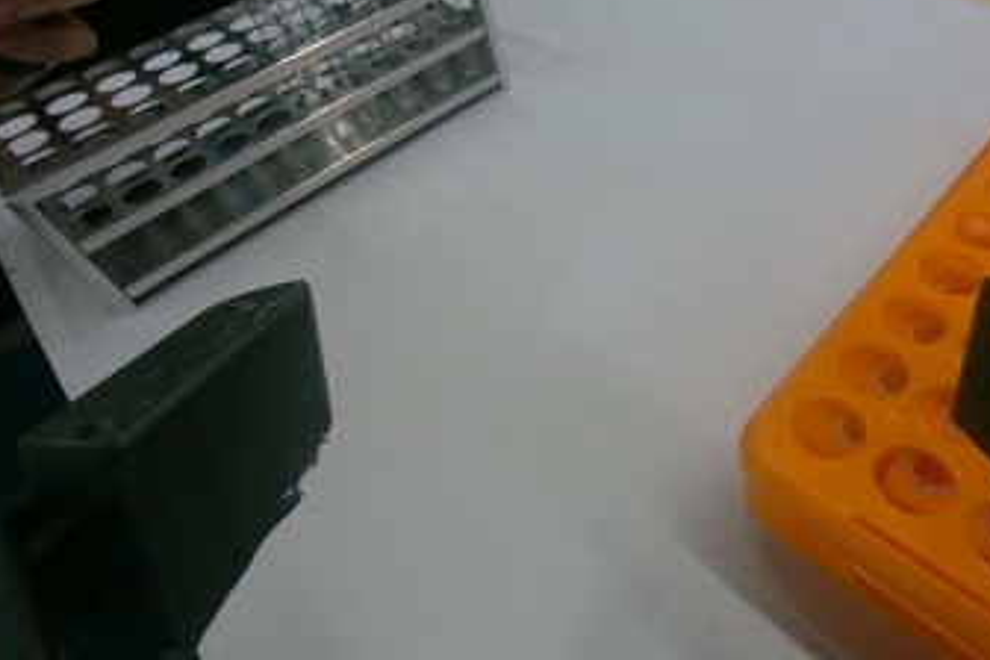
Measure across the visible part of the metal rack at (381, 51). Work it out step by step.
Physical span ~ 24.0 cm
Edge pixels: (23, 222), (489, 23)
Span in the image = sqrt((489 - 23)**2 + (222 - 23)**2) = 507 px
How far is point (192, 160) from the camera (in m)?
0.31
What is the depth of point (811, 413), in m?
0.17
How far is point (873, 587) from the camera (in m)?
0.16
